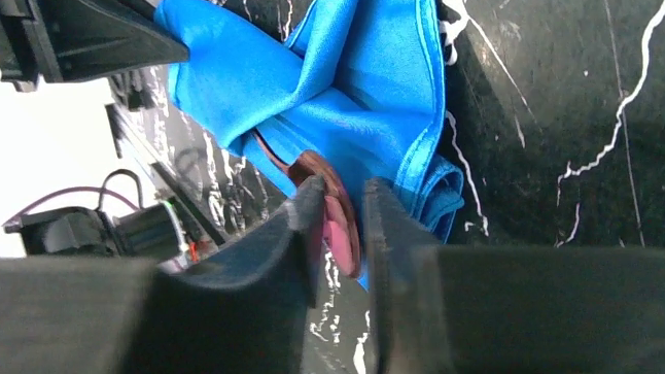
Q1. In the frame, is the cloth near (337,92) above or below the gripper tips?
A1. above

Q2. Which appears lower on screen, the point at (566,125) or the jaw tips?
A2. the jaw tips

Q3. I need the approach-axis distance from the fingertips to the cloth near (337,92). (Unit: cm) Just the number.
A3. 4.2

